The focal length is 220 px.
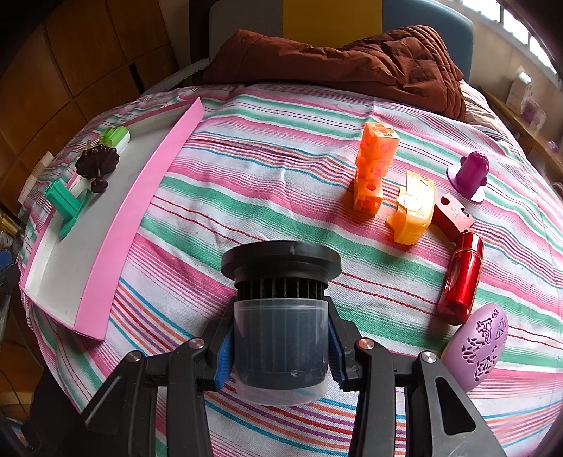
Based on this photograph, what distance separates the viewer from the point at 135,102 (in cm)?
39.9

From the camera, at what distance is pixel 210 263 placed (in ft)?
0.450

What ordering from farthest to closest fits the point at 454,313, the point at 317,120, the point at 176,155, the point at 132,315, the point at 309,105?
the point at 309,105 > the point at 317,120 > the point at 176,155 > the point at 132,315 > the point at 454,313

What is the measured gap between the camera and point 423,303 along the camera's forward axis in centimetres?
11.5

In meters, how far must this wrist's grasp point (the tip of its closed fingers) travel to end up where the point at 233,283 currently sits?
0.033

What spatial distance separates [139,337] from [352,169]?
8.34 inches

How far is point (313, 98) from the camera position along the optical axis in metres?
0.255

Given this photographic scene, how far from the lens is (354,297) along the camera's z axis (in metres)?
0.122

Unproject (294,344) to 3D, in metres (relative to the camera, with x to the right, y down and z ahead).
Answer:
(0.006, 0.038, 0.077)

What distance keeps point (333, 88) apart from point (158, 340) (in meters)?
0.386

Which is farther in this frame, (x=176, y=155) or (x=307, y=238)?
(x=176, y=155)

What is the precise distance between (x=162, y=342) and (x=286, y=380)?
84 millimetres

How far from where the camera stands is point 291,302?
0.082 metres

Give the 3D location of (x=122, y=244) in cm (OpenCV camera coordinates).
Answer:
(-12.1, -0.1, 13.4)

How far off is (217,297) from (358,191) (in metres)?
0.118

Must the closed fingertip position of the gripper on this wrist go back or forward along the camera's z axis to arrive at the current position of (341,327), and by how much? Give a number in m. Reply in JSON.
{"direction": "back", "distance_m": 0.041}

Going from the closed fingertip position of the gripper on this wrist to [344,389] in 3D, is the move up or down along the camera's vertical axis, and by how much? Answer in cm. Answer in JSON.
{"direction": "down", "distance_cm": 1.7}

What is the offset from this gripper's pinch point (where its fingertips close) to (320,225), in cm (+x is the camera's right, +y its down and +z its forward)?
(2.7, -5.1, 2.0)

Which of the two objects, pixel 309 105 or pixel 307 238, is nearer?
pixel 307 238

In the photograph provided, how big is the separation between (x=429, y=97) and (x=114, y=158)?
46.8 centimetres

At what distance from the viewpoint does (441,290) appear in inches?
4.65

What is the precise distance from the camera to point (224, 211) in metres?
0.159

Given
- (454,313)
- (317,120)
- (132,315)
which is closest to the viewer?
(454,313)

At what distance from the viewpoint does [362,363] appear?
0.229 feet

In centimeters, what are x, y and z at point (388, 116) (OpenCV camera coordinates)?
(14.0, -16.7, 21.6)

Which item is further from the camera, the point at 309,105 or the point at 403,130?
the point at 309,105

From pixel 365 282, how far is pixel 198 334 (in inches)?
4.18
